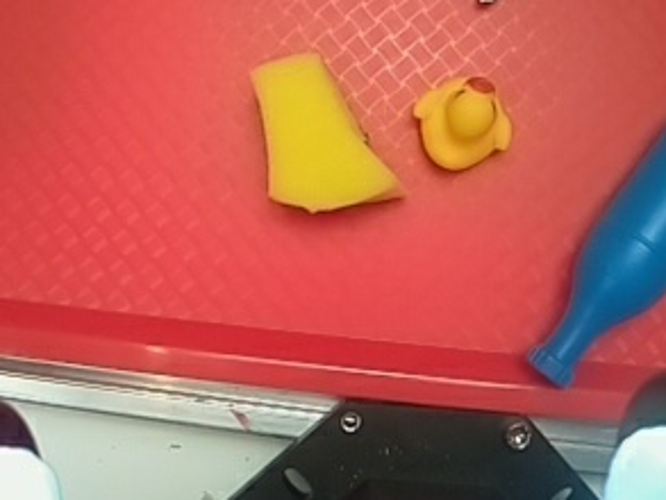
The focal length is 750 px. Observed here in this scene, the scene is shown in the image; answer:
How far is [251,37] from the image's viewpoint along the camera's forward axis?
274 mm

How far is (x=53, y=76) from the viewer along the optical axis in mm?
272

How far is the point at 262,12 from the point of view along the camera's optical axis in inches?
10.78

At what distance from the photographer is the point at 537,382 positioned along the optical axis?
266 millimetres

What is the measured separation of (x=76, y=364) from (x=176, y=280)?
0.157ft

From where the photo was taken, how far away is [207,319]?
274 millimetres

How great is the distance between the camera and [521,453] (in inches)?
10.43

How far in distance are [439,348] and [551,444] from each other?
50mm

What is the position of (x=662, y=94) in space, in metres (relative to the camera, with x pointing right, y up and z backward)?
(0.125, 0.058, -0.280)

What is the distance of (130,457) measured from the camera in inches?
10.90

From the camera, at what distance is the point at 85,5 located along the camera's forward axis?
271mm

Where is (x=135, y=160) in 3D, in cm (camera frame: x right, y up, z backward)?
(-7.3, 3.3, -27.3)

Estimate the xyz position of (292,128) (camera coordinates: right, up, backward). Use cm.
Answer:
(-1.4, 4.1, -25.4)

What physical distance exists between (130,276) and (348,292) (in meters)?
0.080

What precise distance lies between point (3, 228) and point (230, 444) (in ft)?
0.377

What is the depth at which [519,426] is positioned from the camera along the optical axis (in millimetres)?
266

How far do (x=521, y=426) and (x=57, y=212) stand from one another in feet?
0.597

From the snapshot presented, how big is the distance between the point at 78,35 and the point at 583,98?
19.1cm
